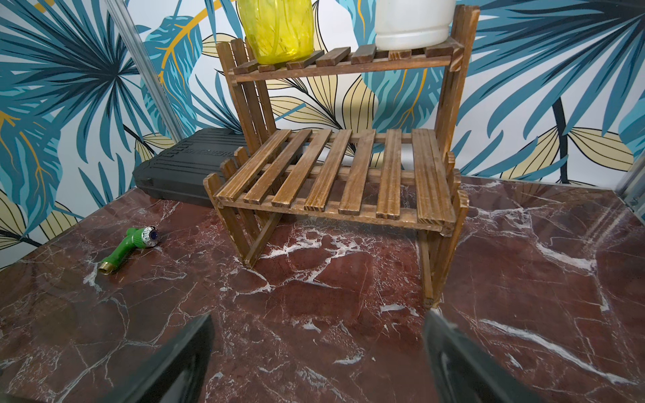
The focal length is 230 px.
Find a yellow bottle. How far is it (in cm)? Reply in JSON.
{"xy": [276, 21], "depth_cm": 26.5}
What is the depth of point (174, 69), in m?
0.695
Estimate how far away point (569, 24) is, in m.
0.369
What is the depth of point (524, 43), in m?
0.399
